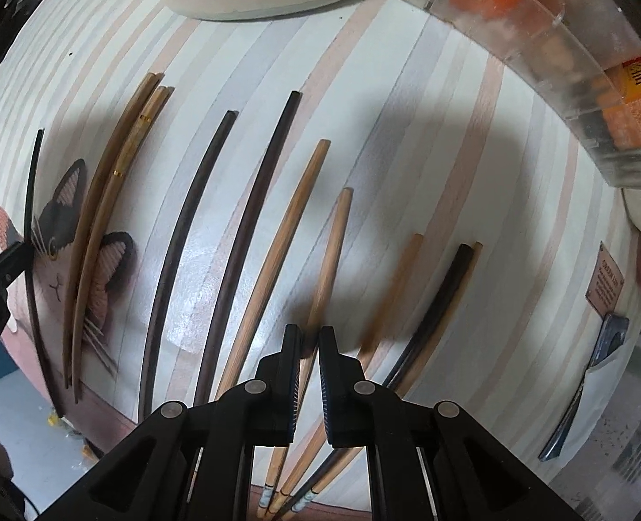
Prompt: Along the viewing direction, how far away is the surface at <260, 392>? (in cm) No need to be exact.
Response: Somewhere near 7cm.

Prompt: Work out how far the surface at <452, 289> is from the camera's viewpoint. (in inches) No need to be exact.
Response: Roughly 5in.

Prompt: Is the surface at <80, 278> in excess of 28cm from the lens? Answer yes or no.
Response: no

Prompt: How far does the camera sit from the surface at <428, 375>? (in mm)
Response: It's roughly 125mm from the lens.

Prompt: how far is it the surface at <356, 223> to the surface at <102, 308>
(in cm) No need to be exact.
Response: Straight line: 15cm.

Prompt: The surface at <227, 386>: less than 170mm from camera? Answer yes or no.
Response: yes

